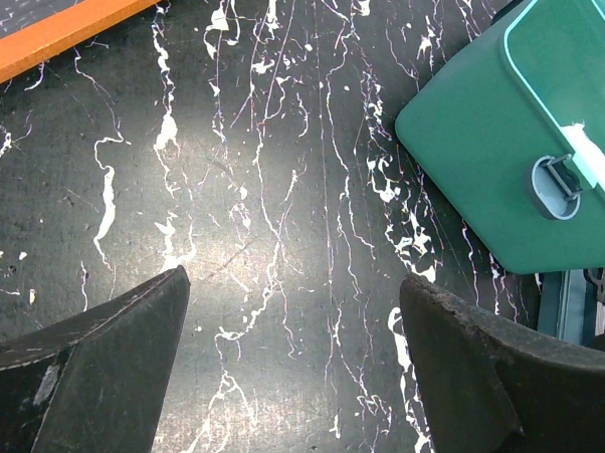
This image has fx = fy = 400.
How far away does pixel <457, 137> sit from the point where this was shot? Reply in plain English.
The range from the camera to pixel <457, 137> is 319 millimetres.

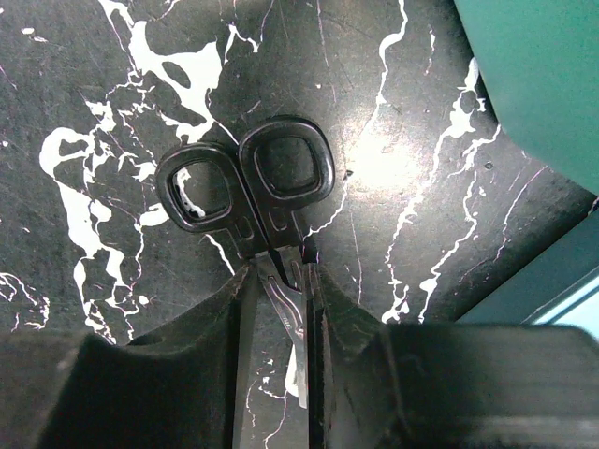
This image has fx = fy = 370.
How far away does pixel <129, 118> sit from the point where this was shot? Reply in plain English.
The range from the camera to pixel <129, 118> is 120 millimetres.

